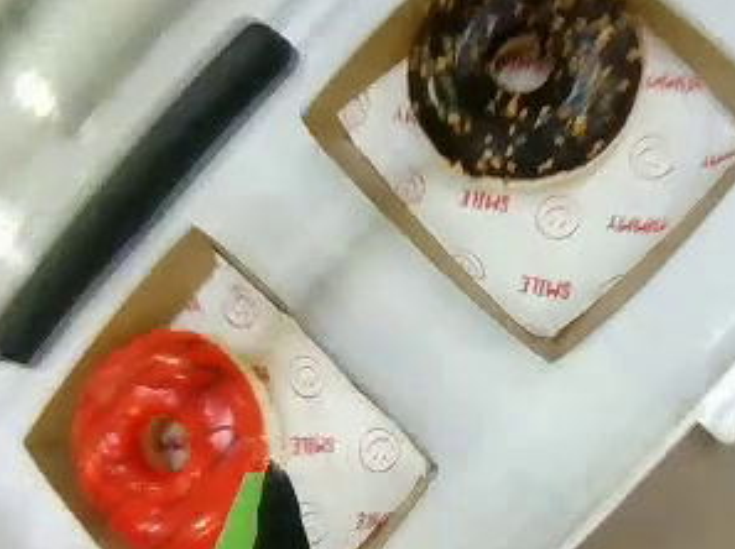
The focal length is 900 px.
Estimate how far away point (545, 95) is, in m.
0.333
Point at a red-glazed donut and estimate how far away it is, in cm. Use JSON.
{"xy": [167, 429], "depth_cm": 34.5}
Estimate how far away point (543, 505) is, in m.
0.326
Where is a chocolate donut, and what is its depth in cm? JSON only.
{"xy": [553, 8], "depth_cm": 33.5}
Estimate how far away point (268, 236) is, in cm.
37.4
